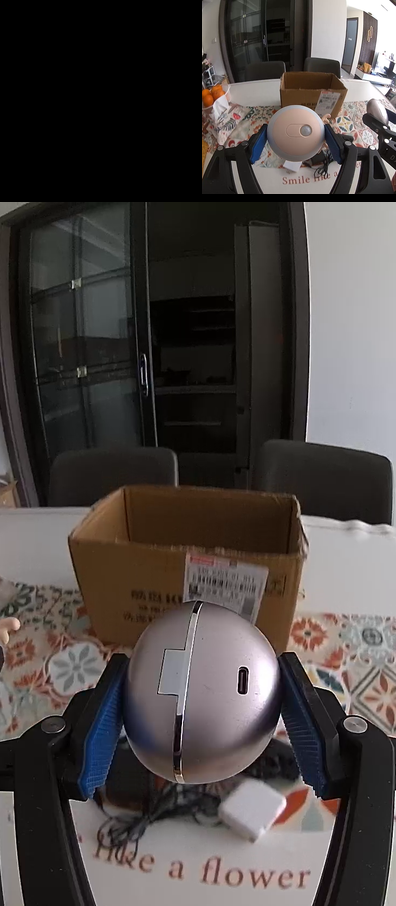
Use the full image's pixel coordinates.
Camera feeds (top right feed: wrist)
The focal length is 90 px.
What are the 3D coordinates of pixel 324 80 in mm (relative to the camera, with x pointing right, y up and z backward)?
(124, 79, -429)

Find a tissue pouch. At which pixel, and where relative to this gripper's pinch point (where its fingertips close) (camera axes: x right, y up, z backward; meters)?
(225, 119), offset (-0.298, -0.047, -0.151)

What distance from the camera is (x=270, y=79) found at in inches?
28.22

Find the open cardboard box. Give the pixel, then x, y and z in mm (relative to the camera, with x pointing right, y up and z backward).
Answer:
[311,92], at (42, 15, -291)

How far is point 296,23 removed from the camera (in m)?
1.201

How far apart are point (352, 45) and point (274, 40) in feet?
10.410

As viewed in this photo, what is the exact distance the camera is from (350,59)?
11.060 ft

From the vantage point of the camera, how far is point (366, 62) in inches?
87.71

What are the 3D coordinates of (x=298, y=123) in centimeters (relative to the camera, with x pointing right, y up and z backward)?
(0.0, -2.8, -9.5)

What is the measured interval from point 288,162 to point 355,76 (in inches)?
121.12

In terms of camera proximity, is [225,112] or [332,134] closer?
[332,134]

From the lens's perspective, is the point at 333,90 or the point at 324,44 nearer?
the point at 333,90

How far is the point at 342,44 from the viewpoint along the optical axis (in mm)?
1283

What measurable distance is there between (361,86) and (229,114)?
36.06 inches

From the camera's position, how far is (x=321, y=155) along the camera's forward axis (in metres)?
0.235

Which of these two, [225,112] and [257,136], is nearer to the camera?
[257,136]

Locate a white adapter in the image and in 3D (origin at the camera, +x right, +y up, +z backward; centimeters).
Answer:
[292, 166], at (-1.7, -20.6, -21.6)

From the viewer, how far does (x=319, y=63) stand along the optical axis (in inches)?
33.18

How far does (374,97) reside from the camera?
536 mm

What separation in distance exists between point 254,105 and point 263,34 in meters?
1.314

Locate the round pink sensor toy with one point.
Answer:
(295, 132)

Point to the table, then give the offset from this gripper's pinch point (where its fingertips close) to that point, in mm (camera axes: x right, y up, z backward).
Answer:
[261, 84], offset (-263, 129, -483)
